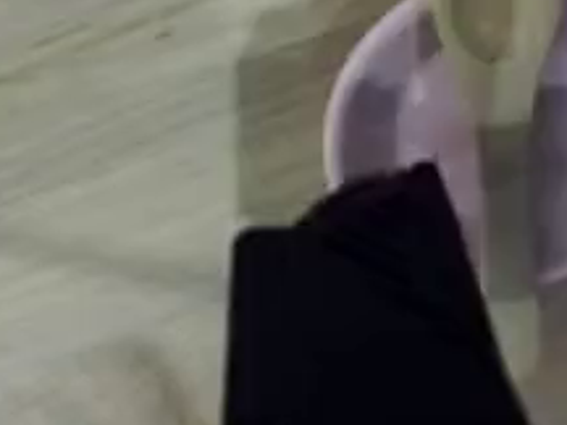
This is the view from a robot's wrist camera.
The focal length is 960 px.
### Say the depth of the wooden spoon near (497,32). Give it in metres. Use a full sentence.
The distance from the camera to the wooden spoon near (497,32) is 0.189m.

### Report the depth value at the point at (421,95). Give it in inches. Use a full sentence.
The camera sees the point at (421,95) at a depth of 8.1in.

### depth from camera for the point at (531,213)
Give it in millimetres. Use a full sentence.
The point at (531,213) appears at a camera distance of 215mm.

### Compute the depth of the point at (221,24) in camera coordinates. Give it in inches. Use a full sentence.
Measured from the camera, the point at (221,24) is 8.0in away.

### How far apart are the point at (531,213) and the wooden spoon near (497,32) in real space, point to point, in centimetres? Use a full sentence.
Measured point to point, the point at (531,213) and the wooden spoon near (497,32) are 4.6cm apart.

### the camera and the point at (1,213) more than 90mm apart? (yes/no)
yes

